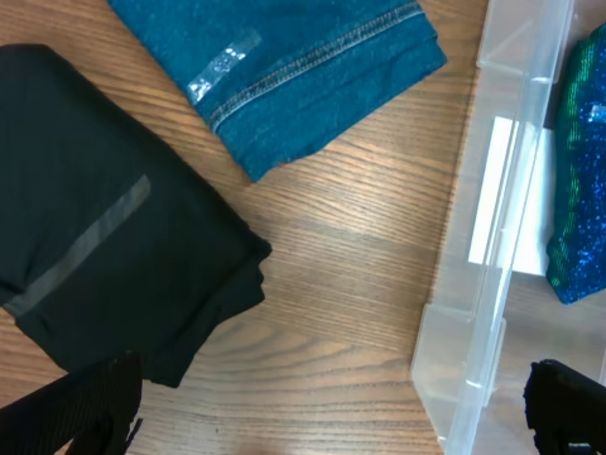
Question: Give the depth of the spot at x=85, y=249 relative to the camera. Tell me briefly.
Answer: Looks like 28.9 cm.

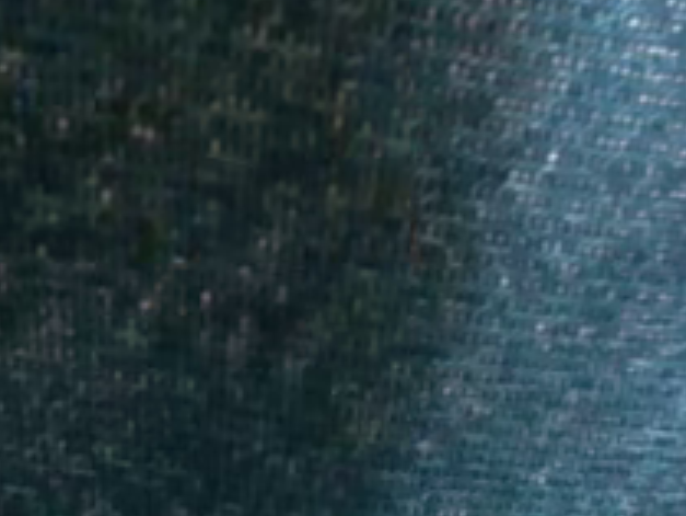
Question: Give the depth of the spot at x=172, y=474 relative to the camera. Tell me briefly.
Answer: Looks like 8.8 cm.

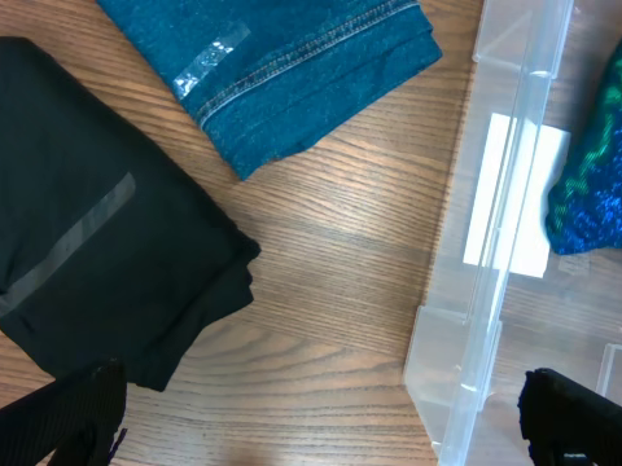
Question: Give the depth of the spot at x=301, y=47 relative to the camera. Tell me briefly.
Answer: Looks like 28.4 cm.

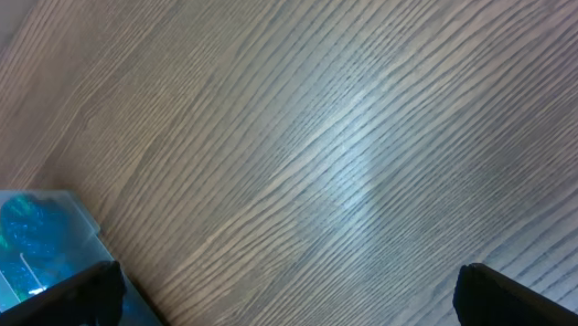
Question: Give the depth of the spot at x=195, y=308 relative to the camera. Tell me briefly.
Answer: Looks like 38.2 cm.

